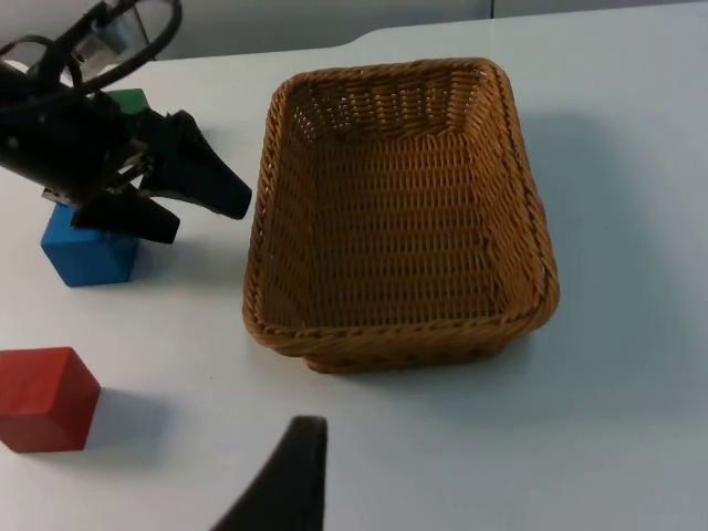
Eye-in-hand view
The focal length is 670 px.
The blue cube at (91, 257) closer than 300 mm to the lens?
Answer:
no
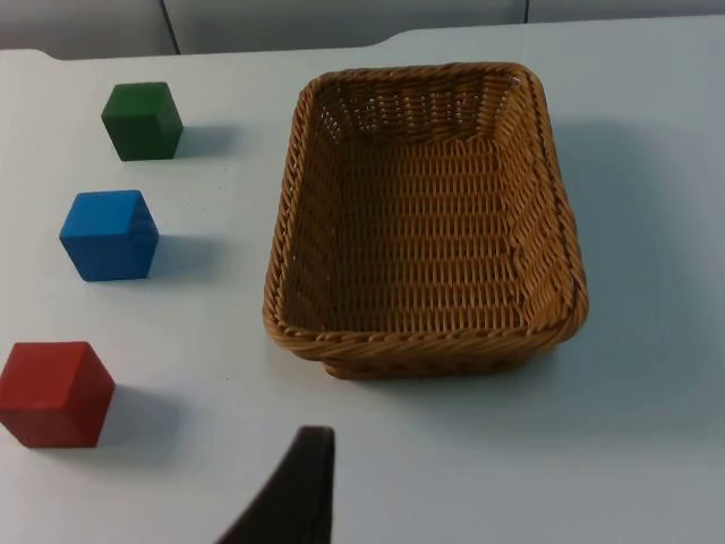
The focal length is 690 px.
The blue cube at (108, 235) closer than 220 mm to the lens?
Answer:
no
